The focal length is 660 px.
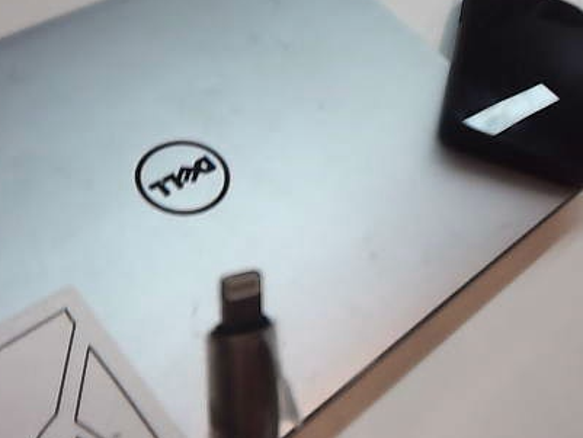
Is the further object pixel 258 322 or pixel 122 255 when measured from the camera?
pixel 122 255

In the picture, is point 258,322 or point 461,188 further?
point 461,188

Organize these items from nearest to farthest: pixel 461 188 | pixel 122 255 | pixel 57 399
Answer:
pixel 57 399 < pixel 122 255 < pixel 461 188

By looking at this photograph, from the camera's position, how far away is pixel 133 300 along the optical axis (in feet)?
0.834

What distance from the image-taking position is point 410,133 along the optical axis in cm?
32.1

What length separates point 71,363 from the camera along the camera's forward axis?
0.780 ft

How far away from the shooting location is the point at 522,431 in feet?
0.869

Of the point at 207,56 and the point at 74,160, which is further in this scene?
the point at 207,56

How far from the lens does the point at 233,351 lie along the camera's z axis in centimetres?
9.4

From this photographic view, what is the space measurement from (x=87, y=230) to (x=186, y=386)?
76 mm

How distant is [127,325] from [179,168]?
0.250 ft

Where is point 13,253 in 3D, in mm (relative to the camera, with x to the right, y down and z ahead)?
(-106, 13, 258)

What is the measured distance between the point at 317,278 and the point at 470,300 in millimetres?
76

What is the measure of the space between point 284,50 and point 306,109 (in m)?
0.042

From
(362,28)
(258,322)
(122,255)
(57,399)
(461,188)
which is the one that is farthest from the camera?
(362,28)

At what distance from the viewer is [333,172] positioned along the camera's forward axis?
0.989ft

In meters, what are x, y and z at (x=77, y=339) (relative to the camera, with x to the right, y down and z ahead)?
(-0.077, 0.044, 0.243)

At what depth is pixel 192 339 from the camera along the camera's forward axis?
0.248 m

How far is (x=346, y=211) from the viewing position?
29.1cm

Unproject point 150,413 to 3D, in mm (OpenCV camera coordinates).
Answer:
(-49, 68, 232)

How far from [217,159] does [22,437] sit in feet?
0.443

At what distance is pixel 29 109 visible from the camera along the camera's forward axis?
0.298 meters

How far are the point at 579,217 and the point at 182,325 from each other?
207mm
